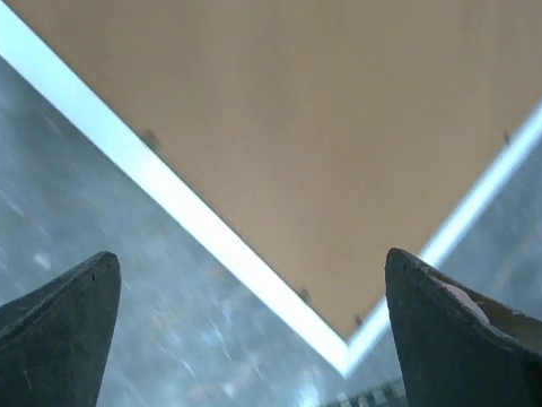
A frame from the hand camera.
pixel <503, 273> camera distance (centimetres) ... 46
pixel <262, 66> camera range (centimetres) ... 29
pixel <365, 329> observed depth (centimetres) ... 38
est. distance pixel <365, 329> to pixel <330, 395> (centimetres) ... 6
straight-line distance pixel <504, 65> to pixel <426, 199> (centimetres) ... 12
